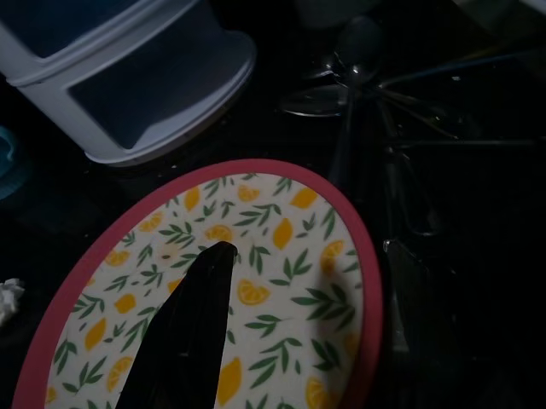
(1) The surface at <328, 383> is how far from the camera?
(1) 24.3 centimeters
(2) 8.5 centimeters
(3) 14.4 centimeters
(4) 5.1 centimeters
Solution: 3
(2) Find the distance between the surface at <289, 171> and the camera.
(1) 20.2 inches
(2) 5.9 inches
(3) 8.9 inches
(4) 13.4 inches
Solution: 3
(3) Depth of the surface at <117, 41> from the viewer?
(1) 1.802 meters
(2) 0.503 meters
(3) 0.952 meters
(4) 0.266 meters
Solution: 4
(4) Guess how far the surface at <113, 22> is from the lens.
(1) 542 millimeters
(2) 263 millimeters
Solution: 2
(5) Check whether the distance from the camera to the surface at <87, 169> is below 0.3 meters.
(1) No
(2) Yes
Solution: 1
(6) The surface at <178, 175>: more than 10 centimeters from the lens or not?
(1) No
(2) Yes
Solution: 2
